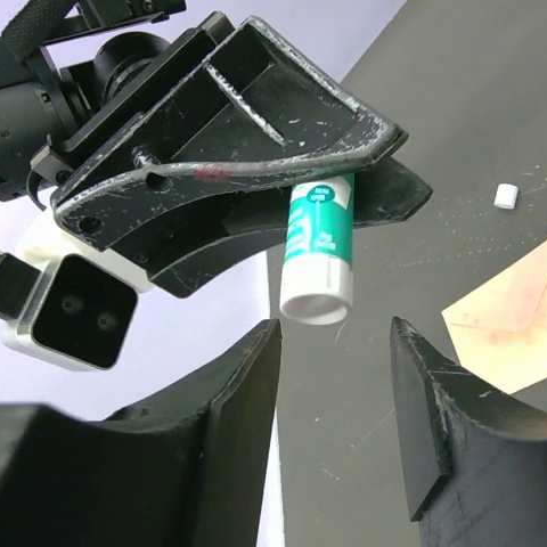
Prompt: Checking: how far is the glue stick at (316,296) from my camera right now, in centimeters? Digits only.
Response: 11.3

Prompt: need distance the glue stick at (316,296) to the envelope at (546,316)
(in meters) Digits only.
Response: 0.355

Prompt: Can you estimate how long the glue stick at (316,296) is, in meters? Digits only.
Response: 0.041

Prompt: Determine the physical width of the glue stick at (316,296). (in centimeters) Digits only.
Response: 1.8

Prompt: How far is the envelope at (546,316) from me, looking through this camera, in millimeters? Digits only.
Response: 404

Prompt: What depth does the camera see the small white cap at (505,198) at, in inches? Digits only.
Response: 17.7

